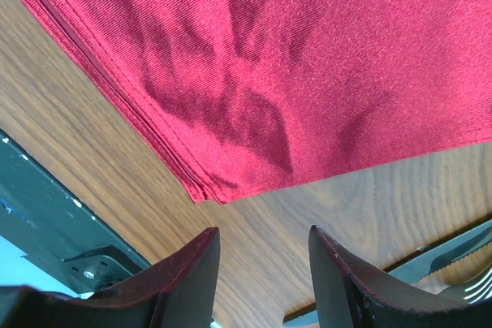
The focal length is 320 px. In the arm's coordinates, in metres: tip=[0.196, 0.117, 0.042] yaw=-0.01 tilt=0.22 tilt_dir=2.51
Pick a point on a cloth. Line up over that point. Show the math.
Cloth: at (256, 92)
Where the gripper would land: (275, 184)
Offset right in the picture ~ -0.009 m
Offset up in the picture ~ 0.052 m
Picture right, in the arm's axes = (cos(yaw), sin(yaw)) = (cos(-0.01), sin(-0.01)) = (1.000, -0.010)
Picture up, in the arm's axes = (-sin(yaw), cos(yaw)) = (0.010, 1.000)
Move = offset right * picture right + offset up * picture up = -0.009 * (1.000, -0.010) + 0.052 * (0.010, 1.000) = (-0.008, 0.052) m
Goal = tip + move = (0.196, 0.117) + (-0.008, 0.052) = (0.188, 0.169) m
Length of the move = sqrt((-0.008)**2 + 0.052**2) = 0.053 m
Already lined up (within 0.02 m)? 0.053 >= 0.02, so no
